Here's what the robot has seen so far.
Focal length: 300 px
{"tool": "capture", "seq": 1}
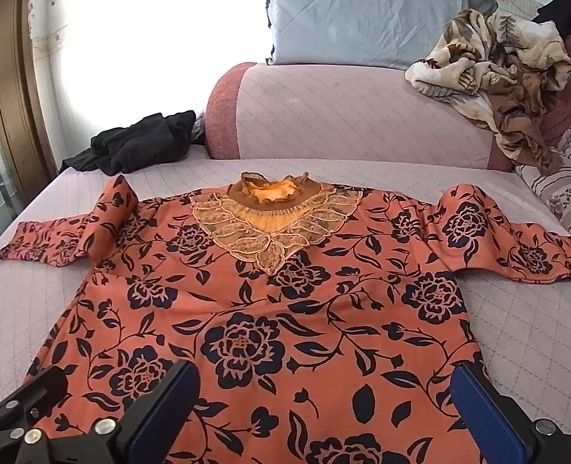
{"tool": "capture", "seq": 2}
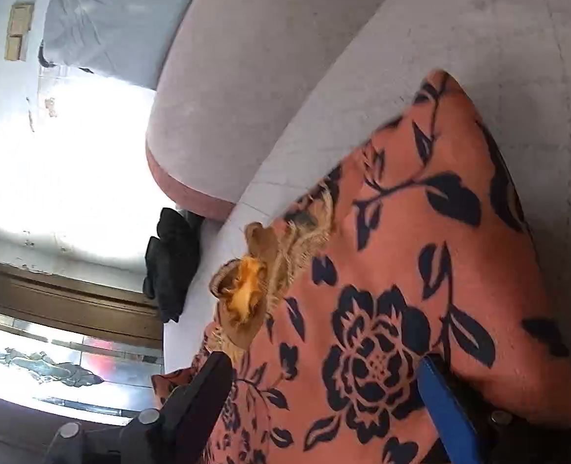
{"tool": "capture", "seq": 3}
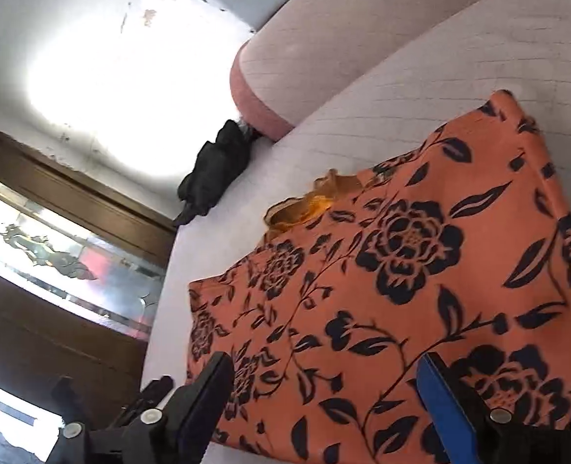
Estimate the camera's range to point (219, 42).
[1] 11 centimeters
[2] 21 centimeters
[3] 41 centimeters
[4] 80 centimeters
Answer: 4
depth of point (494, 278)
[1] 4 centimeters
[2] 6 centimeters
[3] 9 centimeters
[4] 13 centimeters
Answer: 4
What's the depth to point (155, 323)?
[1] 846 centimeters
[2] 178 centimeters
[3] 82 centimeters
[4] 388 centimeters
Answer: 3
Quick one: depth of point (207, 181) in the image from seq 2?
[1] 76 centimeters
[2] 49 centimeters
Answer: 2
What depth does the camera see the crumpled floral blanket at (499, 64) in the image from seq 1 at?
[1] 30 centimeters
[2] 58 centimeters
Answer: 2
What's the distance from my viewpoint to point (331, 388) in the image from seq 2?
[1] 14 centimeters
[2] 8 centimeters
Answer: 1
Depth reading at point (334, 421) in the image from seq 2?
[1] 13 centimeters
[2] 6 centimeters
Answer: 1
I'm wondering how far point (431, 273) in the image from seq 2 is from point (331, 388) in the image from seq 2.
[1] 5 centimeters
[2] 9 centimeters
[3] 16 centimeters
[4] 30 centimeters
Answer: 2
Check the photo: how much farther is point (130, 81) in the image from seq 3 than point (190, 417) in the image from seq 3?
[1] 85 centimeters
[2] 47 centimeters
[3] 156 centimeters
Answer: 1
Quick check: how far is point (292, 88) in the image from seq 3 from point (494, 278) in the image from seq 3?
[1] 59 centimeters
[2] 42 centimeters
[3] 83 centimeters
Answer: 1
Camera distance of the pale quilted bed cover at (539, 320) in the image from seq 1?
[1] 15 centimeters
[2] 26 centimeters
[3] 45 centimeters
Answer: 2
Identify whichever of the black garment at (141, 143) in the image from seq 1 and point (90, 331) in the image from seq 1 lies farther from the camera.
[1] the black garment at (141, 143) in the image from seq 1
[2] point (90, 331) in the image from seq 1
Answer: 1
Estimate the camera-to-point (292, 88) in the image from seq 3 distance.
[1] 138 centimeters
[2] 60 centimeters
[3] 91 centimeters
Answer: 2
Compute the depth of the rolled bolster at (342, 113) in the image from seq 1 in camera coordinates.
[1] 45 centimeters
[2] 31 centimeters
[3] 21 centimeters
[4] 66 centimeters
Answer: 4
